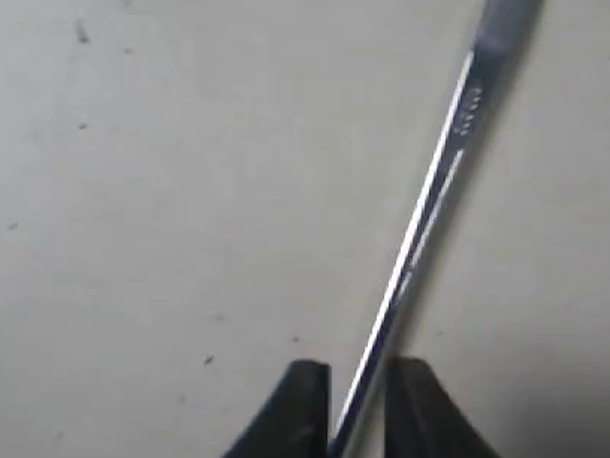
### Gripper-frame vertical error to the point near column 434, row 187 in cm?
up by 1.7

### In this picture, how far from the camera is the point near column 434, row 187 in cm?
17.7

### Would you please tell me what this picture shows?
A long, thin, shiny metal object lies on a light grey surface with small dark specks, with two dark gripper fingers at the bottom edge.

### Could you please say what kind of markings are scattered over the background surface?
Small dark specks are scattered over it.

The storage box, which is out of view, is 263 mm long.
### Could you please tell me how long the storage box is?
The storage box is 263 mm long.

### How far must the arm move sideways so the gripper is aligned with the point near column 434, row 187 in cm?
right by 1.8

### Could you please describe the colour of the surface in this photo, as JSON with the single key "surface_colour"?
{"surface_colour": "light grey"}

